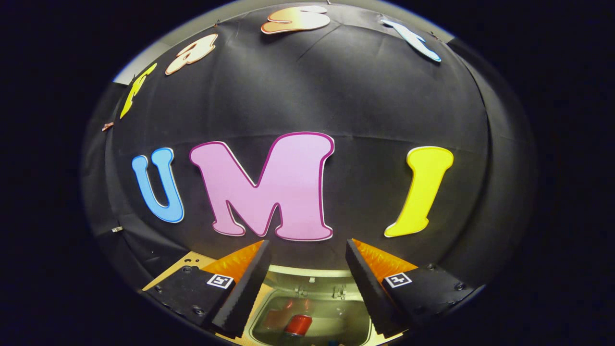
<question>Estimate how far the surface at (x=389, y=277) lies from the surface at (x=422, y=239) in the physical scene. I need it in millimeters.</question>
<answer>Roughly 473 mm.</answer>
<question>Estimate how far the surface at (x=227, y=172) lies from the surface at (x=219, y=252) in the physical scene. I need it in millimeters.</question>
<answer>Roughly 389 mm.</answer>
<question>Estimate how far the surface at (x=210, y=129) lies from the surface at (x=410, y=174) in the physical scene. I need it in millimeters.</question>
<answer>Roughly 462 mm.</answer>
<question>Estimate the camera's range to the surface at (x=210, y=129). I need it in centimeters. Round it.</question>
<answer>Roughly 28 cm.</answer>
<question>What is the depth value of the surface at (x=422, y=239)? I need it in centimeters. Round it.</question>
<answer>Roughly 36 cm.</answer>
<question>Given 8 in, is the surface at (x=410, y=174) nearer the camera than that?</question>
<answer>Nope.</answer>
